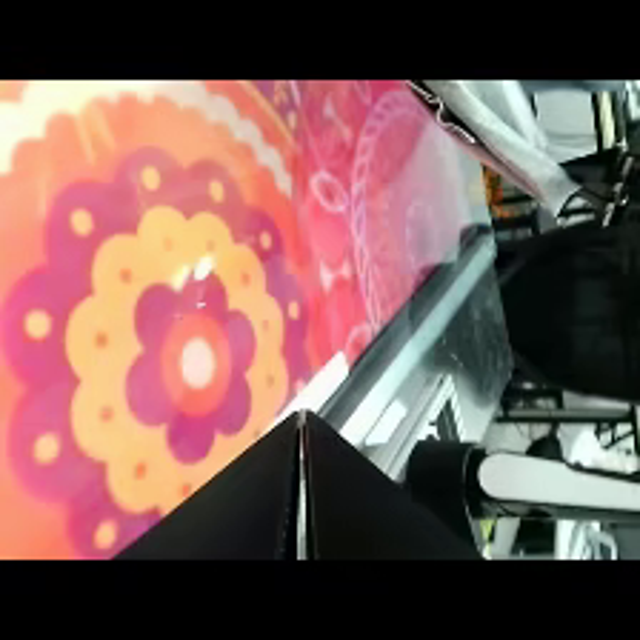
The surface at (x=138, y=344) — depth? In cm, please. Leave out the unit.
48.4
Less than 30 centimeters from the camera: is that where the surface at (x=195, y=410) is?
no
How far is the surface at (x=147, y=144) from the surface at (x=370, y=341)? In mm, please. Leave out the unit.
405
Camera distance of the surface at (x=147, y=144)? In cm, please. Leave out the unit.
49.8
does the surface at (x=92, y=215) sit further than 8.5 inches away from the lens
yes
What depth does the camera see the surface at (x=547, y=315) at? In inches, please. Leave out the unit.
68.2
